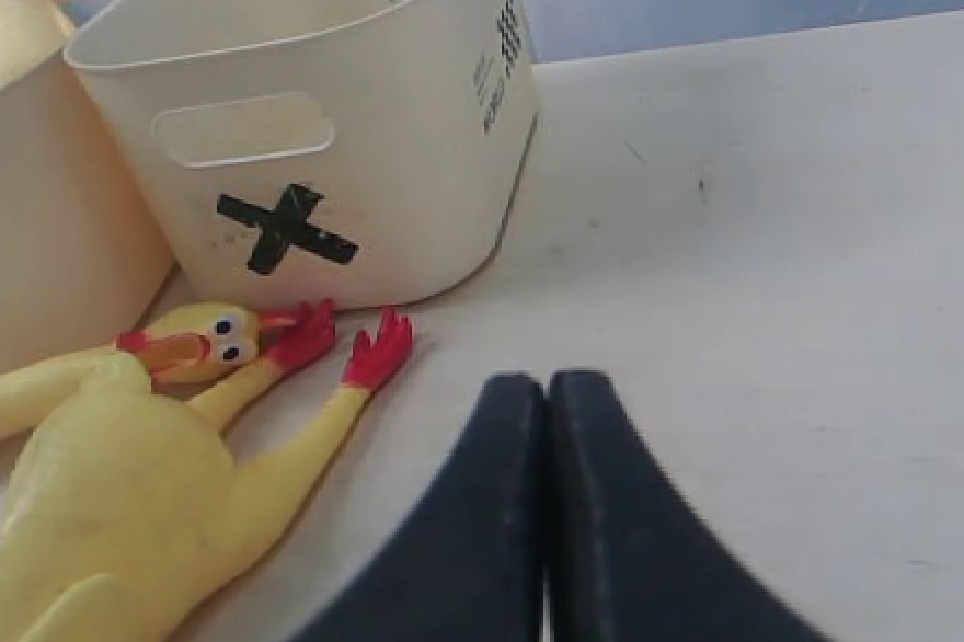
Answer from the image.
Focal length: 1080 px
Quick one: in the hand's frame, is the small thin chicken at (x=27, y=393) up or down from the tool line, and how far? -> 17.6 cm down.
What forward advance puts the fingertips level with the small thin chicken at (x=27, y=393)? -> 29.1 cm.
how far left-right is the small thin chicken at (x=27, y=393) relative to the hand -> 21.2 cm left.
